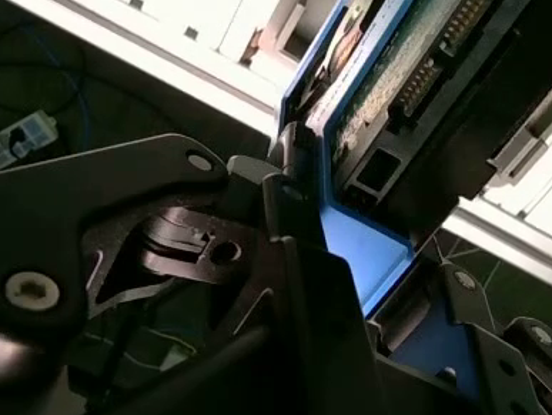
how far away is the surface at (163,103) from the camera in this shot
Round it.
Its depth is about 129 cm.

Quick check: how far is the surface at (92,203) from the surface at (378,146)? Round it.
It's about 6 cm.

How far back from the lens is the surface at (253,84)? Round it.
40 cm.

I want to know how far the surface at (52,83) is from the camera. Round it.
It's roughly 128 cm from the lens.

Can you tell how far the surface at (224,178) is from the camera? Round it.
I'd estimate 11 cm.

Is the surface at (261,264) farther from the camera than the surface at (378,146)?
No

